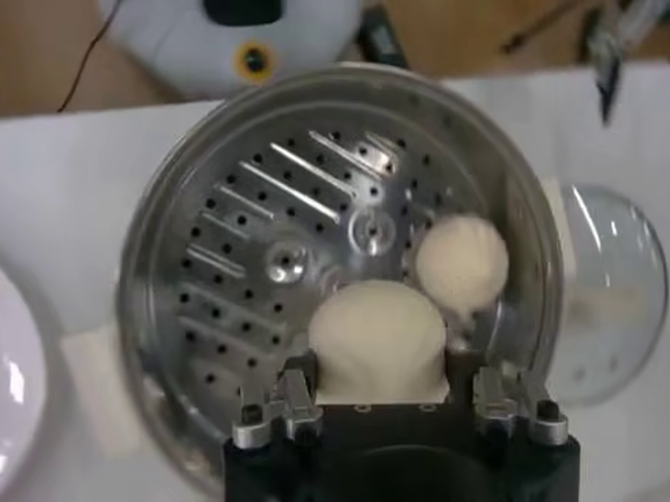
> Is it the point at 573,124 or the perforated tray near 251,232 that's closer to the camera?
the perforated tray near 251,232
> Which is nearer in depth, the point at 332,143 or the point at 562,33?
the point at 332,143
> the depth at the point at 658,326?
601 mm
> Between the point at 438,193 and the perforated tray near 251,232, how far is it?
155 mm
